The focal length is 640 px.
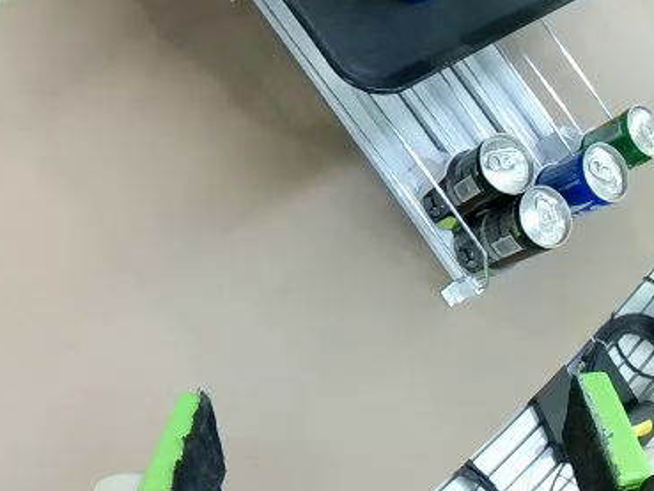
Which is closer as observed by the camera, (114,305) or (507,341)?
(114,305)

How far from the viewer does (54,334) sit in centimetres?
48.4

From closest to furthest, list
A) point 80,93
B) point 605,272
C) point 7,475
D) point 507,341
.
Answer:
point 7,475, point 80,93, point 507,341, point 605,272

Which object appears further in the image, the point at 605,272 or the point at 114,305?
the point at 605,272

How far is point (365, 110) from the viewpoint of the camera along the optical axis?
0.600m

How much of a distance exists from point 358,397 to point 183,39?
1.189 ft

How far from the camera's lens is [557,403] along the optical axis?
0.759 metres

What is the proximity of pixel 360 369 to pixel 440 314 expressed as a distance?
0.094m

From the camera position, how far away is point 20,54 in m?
0.519

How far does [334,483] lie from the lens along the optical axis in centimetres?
52.4

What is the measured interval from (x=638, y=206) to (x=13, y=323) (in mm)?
665

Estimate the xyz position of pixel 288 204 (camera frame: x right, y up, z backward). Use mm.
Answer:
(-35, 36, -565)

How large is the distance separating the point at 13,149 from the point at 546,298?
52.5cm

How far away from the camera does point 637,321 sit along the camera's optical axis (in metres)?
0.827

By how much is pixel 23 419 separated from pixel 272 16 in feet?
1.408

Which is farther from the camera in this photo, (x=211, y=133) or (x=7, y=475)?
(x=211, y=133)

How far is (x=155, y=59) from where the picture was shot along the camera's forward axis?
55.7 centimetres

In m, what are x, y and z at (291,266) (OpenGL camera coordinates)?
(-0.031, -0.018, -0.554)

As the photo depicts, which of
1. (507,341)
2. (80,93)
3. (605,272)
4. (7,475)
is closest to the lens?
(7,475)

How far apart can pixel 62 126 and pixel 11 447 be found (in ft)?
0.896

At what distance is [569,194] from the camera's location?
52.6cm

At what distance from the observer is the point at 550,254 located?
2.094ft

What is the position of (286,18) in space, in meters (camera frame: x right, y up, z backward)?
(-0.041, 0.221, -0.598)
